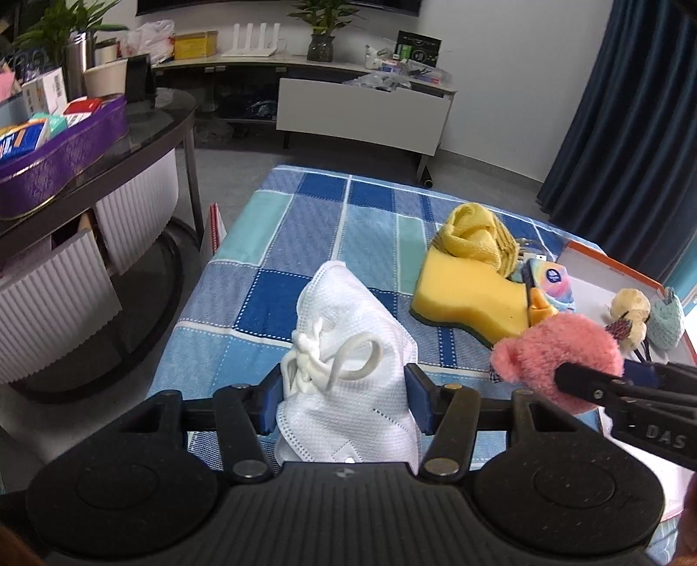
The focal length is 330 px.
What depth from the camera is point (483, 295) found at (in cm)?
25.6

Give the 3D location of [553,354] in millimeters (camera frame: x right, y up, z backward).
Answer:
(127, -35, -168)

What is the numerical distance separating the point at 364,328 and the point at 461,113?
1653 mm

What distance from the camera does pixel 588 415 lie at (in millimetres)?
218

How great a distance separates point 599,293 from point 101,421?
0.874 m

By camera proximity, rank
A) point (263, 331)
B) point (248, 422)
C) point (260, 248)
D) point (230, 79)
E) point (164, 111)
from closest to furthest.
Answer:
point (248, 422) → point (263, 331) → point (260, 248) → point (164, 111) → point (230, 79)

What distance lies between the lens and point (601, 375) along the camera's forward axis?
0.132 metres

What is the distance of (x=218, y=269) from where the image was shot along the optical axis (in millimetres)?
267

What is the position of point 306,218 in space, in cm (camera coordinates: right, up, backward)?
(-4.5, 8.5, -34.2)

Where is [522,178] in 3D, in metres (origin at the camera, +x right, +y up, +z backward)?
(0.997, 0.675, -1.566)

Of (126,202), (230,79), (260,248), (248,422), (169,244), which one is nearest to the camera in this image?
(248,422)

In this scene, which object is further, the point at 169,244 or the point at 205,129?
the point at 205,129

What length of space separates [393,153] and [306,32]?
0.747 metres

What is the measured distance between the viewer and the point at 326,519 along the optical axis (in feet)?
0.153

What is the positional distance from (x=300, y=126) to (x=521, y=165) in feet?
4.072

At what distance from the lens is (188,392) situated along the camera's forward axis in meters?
0.188

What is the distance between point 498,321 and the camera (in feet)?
0.798

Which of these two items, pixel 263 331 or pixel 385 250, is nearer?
pixel 263 331

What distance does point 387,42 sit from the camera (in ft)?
3.657

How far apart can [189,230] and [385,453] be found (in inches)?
35.32

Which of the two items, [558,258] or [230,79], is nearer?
[558,258]

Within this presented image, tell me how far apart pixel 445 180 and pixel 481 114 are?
0.434 m

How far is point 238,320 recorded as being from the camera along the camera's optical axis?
236mm
